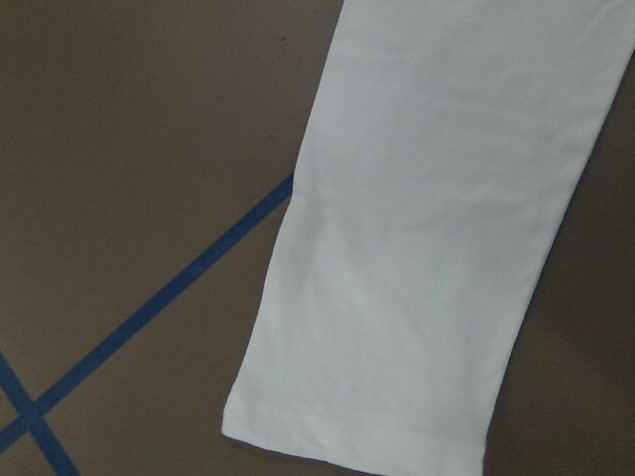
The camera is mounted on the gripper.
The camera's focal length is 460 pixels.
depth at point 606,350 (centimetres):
23.1
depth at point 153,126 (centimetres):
28.9
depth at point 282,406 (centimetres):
23.8
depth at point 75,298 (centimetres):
26.4
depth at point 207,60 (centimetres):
29.8
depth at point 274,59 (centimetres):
29.4
